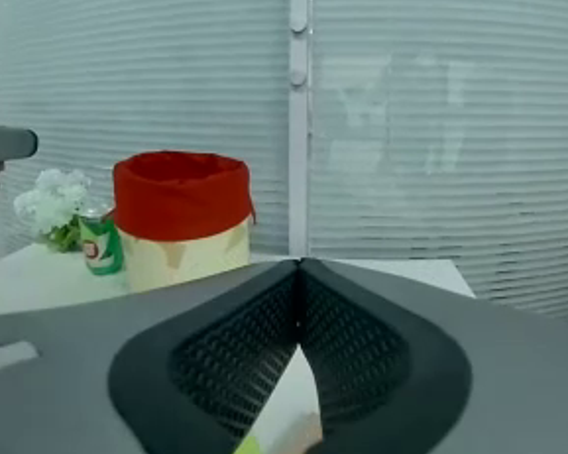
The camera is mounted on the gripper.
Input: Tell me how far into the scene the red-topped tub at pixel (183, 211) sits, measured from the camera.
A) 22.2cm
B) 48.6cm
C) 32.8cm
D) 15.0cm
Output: C) 32.8cm
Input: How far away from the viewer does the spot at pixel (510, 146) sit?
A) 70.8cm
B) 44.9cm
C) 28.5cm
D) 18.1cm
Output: B) 44.9cm
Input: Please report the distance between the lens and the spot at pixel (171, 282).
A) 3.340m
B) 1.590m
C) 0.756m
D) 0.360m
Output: D) 0.360m
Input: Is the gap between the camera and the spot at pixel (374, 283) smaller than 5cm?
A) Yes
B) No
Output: B) No
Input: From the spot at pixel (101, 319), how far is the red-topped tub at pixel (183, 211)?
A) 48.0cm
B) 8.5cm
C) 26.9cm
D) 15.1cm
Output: C) 26.9cm
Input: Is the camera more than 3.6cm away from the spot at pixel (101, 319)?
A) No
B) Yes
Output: B) Yes
